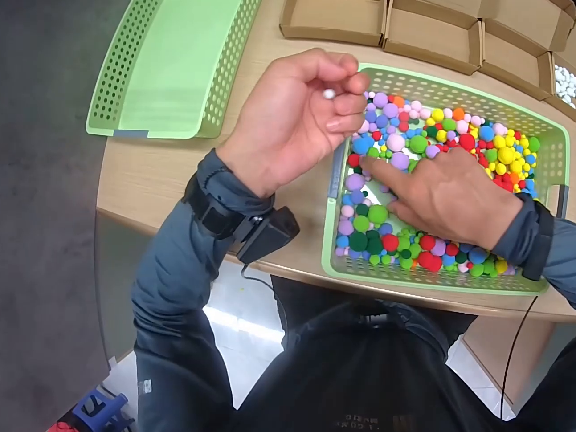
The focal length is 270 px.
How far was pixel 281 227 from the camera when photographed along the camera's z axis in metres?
0.233

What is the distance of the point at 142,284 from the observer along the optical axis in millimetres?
271

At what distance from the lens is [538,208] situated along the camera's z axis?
17.4cm

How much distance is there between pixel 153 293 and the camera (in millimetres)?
269

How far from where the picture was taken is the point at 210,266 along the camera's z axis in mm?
260

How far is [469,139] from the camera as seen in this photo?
318mm

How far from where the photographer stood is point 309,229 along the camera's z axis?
15.42 inches

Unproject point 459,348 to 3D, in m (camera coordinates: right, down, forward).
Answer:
(0.783, 0.637, 0.987)

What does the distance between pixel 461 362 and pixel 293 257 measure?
3.770 feet

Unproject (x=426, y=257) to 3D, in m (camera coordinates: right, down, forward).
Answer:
(0.179, 0.055, 0.321)

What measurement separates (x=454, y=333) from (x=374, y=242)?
39.1cm

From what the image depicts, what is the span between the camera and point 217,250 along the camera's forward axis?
10.02 inches

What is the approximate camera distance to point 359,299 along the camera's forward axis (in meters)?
0.486

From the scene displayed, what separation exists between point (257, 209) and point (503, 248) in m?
0.227

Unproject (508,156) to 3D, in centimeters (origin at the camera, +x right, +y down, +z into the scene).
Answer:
(30.5, -8.6, 28.6)
